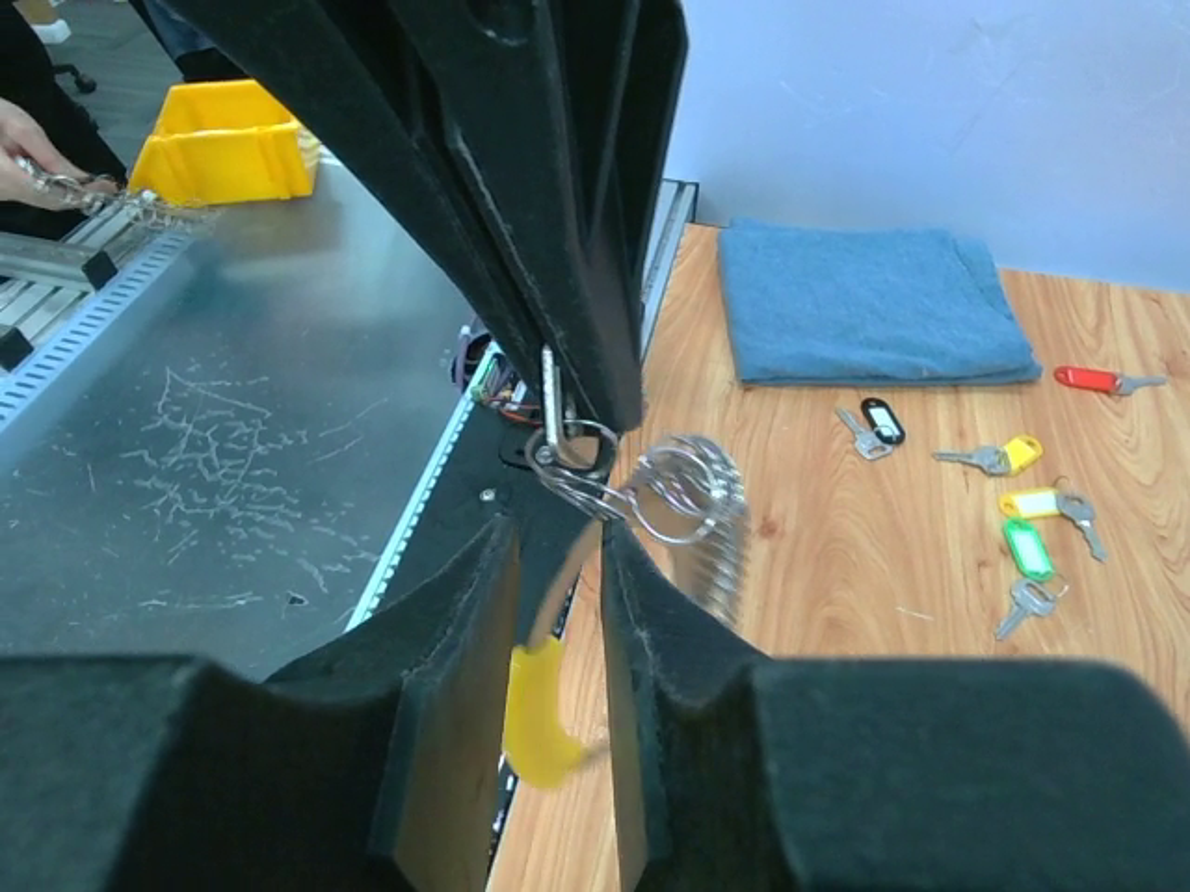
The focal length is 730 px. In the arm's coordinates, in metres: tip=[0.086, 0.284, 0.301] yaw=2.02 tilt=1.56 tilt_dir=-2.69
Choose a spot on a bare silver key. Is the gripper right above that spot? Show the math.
Bare silver key: pixel (869, 445)
Going straight down, the gripper lands at: (558, 536)
Offset right in the picture ≈ 0.223 m
Offset up in the picture ≈ 0.265 m
Picture right, in the arm's axes = (cos(yaw), sin(yaw)) = (cos(2.02), sin(2.02)) = (-0.434, 0.901)
Picture up, in the arm's axes = (-sin(yaw), cos(yaw)) = (-0.901, -0.434)
Move = offset right * picture right + offset up * picture up = 0.223 * (-0.434, 0.901) + 0.265 * (-0.901, -0.434) = (-0.336, 0.086) m
Goal = tip + move = (0.086, 0.284) + (-0.336, 0.086) = (-0.250, 0.370) m
Distance to move = sqrt((-0.336)^2 + 0.086^2) = 0.347 m
Lined up (within 0.02 m)? 0.347 >= 0.02, so no
